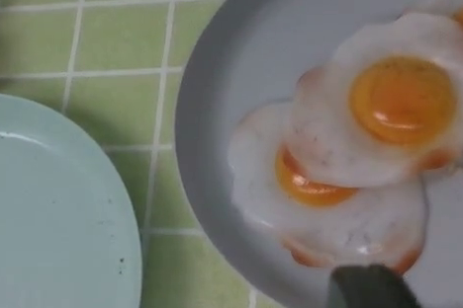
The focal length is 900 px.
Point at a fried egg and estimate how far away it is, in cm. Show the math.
Location: (342, 225)
Edge pixels: (229, 143), (418, 256)
Size in pixels = √((418 - 229)² + (256 - 143)²) = 220 px
Actual size ≈ 8.8 cm
Depth = focal length · actual size / size in pixels = 900 · 8.8 / 220 = 36.0 cm
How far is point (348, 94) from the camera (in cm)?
36.7
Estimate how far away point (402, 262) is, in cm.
34.3
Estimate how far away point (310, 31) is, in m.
0.401
